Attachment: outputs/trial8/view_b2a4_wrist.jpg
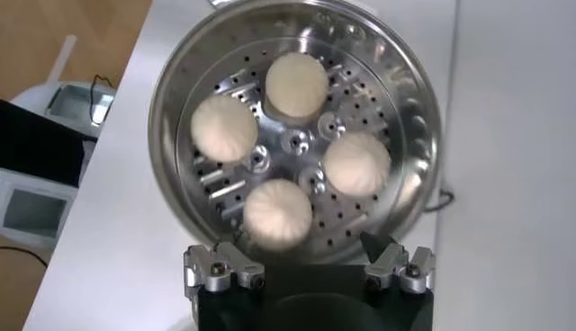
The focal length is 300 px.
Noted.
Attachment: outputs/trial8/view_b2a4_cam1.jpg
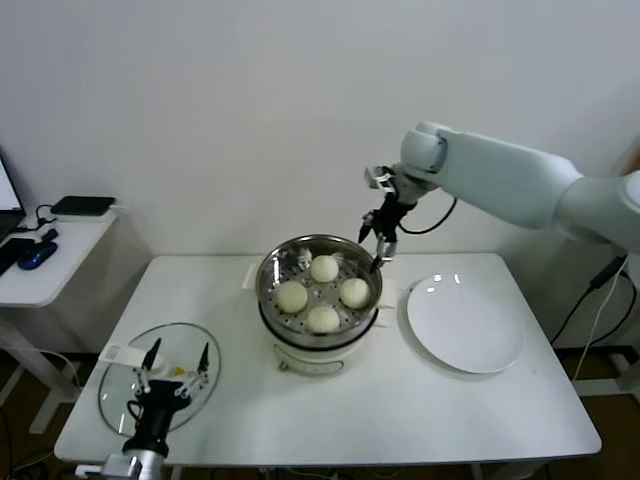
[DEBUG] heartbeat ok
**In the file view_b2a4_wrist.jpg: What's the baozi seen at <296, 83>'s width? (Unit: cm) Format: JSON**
{"estimate_cm": 7.3}

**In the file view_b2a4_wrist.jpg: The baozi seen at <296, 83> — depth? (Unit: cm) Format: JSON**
{"estimate_cm": 34.1}

